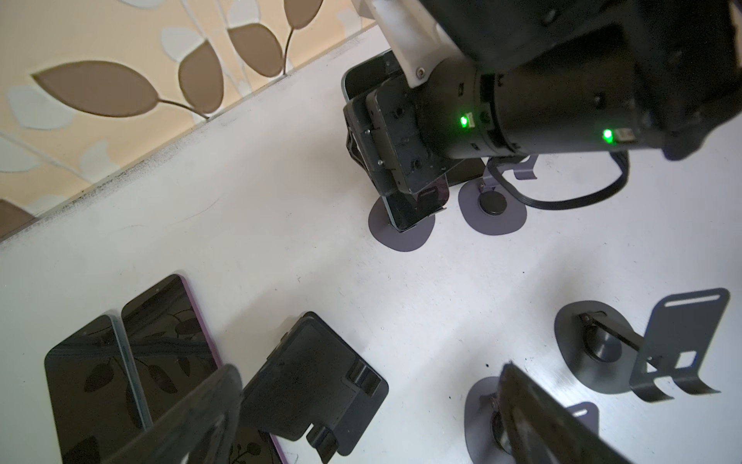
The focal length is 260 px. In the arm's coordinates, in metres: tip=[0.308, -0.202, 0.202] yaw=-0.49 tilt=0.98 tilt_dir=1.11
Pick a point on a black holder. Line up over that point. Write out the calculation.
Black holder: at (614, 360)
Spot straight below the gripper: (376, 382)
Offset right in the picture ≈ 0.235 m
Offset up in the picture ≈ 0.019 m
Picture right, in the arm's axes = (cos(yaw), sin(yaw)) = (cos(-0.49), sin(-0.49)) = (0.882, -0.471)
Picture up, in the arm's axes = (-sin(yaw), cos(yaw)) = (0.471, 0.882)
Move = offset right × picture right + offset up × picture up = 0.235 × (0.882, -0.471) + 0.019 × (0.471, 0.882) = (0.216, -0.094) m
Target = tip + move = (0.308, -0.202) + (0.216, -0.094) = (0.524, -0.296) m
Distance to move = √(0.216² + (-0.094)²) = 0.236 m
Lined up before the move (within 0.02 m)? 0.236 ≥ 0.02, so no
